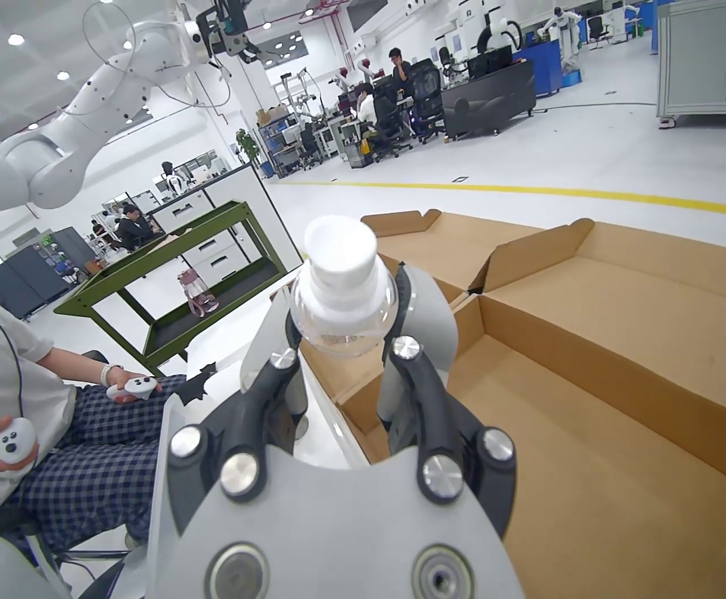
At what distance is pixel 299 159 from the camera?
594.8 centimetres

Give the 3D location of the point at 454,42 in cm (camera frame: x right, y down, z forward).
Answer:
(131.3, -314.5, 321.2)

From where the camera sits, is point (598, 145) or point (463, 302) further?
point (598, 145)

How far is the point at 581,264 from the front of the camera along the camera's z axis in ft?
1.19

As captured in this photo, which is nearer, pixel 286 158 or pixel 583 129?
pixel 583 129

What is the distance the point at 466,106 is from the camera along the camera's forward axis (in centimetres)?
317.8

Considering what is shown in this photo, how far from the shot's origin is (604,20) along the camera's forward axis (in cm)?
432.0

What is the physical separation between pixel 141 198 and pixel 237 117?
2626 millimetres

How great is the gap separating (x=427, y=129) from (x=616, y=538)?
4.88 m

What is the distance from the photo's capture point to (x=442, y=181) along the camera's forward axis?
260.2 cm

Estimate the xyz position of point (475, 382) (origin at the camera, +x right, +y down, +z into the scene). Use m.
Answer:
(0.144, 0.107, 0.311)

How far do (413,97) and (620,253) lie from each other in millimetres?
4550

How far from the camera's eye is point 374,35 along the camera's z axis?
5574mm

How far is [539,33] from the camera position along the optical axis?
3.58m

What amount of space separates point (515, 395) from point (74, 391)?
3.160ft

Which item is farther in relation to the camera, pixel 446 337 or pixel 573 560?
pixel 573 560

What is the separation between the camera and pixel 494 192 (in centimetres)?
200.6

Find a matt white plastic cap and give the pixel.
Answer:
[340,283]
